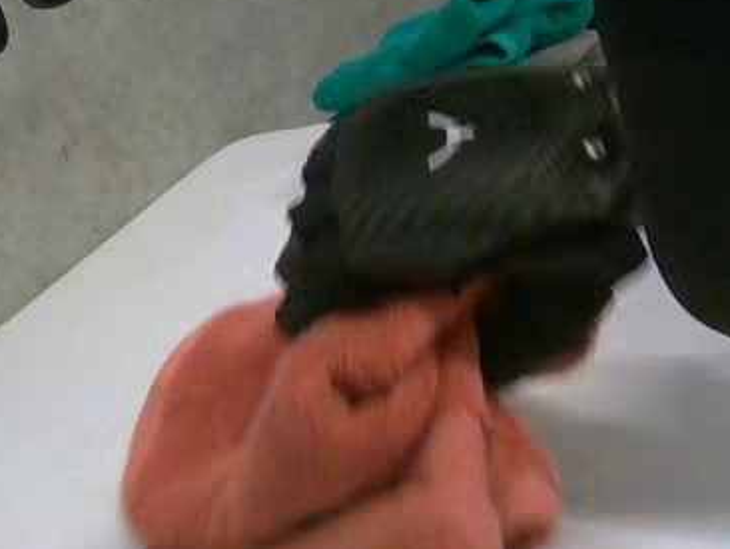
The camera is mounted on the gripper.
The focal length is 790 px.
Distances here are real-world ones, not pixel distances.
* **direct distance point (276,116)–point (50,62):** 38.1 centimetres.
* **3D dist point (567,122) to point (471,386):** 9.0 centimetres.
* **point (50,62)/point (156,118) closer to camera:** Point (50,62).
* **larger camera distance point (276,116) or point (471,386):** Point (276,116).
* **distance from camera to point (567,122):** 25.8 centimetres.
